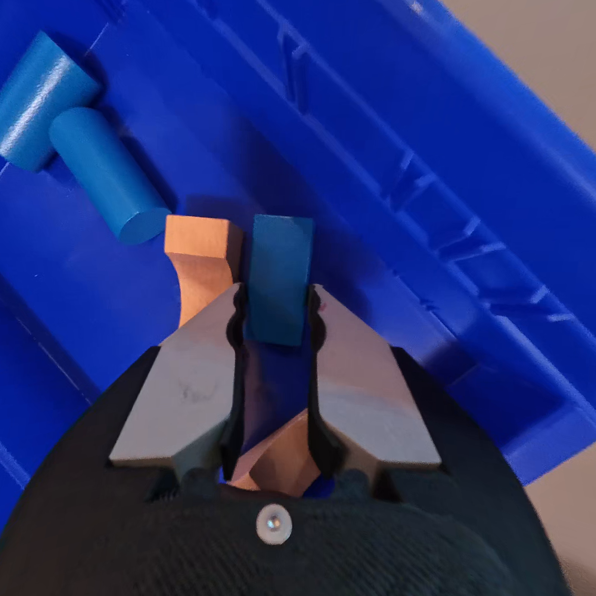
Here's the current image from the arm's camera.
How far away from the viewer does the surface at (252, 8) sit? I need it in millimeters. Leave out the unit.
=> 88
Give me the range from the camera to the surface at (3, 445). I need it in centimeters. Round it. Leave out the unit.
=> 13
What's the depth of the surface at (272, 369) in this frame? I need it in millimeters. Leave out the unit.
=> 161
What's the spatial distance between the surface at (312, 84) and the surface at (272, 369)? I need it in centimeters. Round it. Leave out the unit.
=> 12
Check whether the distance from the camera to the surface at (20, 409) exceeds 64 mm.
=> yep
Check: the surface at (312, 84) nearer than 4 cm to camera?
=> nope
